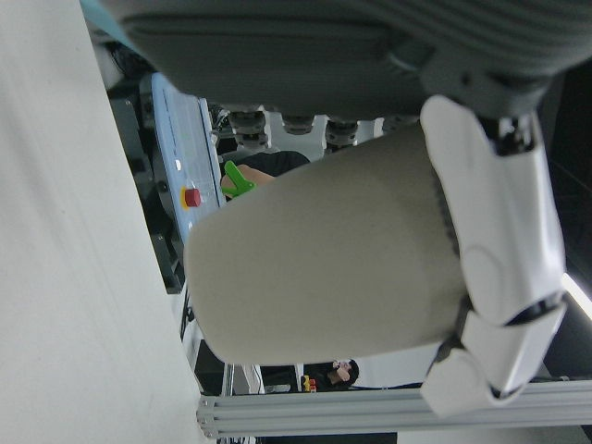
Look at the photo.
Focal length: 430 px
Which is nearer in depth, the surface at (251, 88) or the tan cup at (323, 258)? surface at (251, 88)
Which is nearer in depth, the surface at (297, 258) or the surface at (240, 134)? surface at (297, 258)
Which is nearer in depth, the surface at (56, 240) or the surface at (148, 148)? surface at (56, 240)
